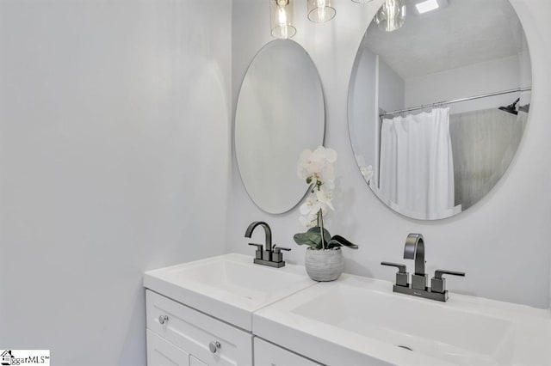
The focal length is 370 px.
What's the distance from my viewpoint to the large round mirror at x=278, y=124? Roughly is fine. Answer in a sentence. The camera is 137cm from the large round mirror at x=278, y=124.
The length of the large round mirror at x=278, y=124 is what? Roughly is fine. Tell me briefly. Best guess, 64cm.
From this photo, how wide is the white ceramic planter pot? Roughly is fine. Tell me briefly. Probably around 11cm.
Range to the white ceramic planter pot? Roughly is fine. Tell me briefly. Around 107cm.
